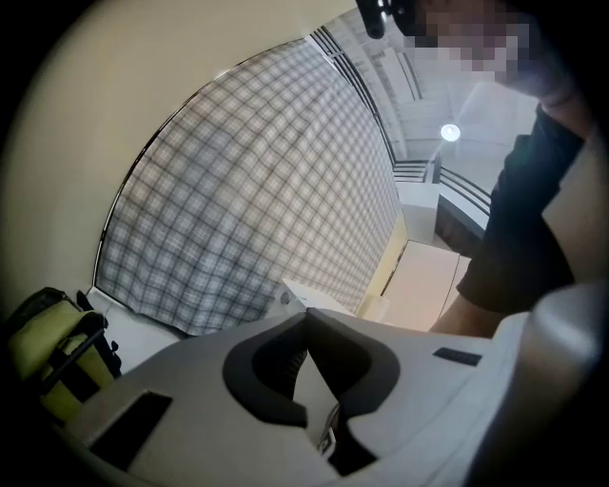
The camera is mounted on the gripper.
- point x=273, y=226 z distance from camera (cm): 62
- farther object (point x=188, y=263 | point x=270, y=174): point x=270, y=174
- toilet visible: no
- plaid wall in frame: yes
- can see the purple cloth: no
